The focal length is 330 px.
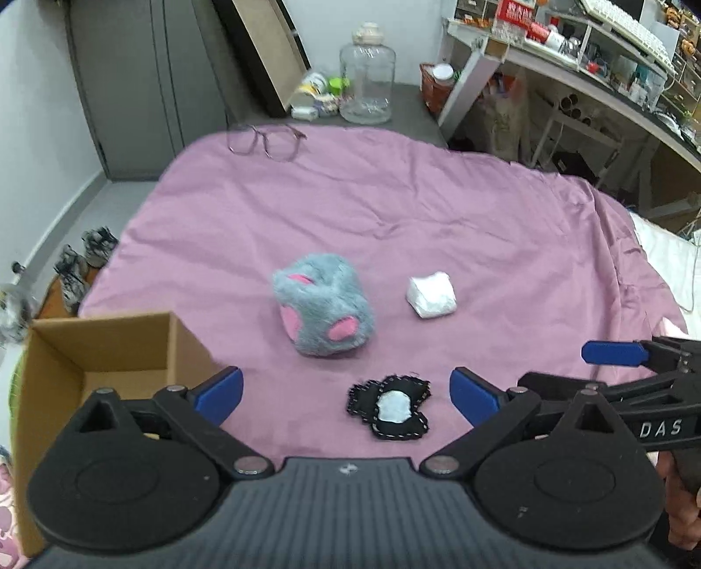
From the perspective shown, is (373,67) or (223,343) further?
(373,67)

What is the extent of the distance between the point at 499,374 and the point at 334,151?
393 millimetres

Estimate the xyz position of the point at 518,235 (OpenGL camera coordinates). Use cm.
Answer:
(23.4, 7.8, -39.8)

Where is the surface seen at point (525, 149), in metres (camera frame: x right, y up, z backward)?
(0.522, 0.417, -0.791)

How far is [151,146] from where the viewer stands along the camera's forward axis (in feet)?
3.554

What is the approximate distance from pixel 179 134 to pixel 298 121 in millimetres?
715

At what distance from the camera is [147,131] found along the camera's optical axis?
1025 mm

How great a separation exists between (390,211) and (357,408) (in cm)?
25.6

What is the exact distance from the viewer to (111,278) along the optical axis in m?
0.318

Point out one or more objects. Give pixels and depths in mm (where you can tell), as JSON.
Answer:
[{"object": "open cardboard box", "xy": [66, 350]}, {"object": "white crumpled wad", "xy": [432, 293], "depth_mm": 307}, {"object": "grey plush paw", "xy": [324, 309], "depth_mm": 250}]

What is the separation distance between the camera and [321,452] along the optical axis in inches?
9.40

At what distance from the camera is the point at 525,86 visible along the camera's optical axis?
2.187 ft

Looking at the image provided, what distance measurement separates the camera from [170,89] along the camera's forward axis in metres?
0.888

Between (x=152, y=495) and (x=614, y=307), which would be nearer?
(x=152, y=495)

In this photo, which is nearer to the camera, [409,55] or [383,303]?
[383,303]

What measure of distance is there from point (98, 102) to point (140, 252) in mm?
1213

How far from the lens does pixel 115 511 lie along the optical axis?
0.037 metres

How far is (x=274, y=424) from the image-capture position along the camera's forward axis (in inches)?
9.88
